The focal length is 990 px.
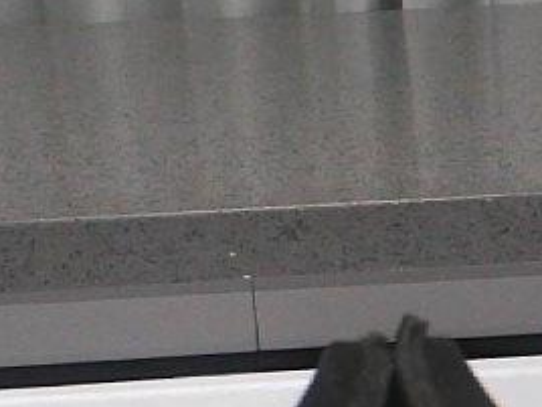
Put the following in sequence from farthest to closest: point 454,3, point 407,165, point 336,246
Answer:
point 454,3 → point 407,165 → point 336,246

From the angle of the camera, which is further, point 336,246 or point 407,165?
point 407,165

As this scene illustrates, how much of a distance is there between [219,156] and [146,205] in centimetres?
8.7

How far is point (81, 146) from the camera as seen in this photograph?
2.171 feet

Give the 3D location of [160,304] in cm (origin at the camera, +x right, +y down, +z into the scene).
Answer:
(-5.9, 5.4, 54.9)

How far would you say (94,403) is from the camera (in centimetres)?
54.6

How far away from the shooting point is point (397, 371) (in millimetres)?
113

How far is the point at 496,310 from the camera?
53.8cm

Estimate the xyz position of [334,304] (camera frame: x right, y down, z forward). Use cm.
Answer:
(3.5, 5.5, 54.3)

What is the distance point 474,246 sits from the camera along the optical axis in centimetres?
51.6

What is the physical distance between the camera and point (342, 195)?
1.733ft

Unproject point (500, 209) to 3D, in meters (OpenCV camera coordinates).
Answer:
(0.119, 0.003, 0.508)

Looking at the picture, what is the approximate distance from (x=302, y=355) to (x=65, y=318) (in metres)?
0.130

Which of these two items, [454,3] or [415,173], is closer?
[415,173]

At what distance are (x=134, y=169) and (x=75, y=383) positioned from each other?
0.127 m

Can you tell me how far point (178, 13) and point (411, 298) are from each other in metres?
0.706

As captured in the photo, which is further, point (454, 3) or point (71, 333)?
point (454, 3)

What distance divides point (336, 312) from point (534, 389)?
11.4 cm

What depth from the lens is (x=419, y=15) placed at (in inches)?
41.90

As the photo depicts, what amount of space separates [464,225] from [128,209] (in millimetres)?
177

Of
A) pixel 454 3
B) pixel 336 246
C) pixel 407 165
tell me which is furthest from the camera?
pixel 454 3

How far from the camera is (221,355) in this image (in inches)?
22.26

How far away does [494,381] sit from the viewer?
1.707 ft
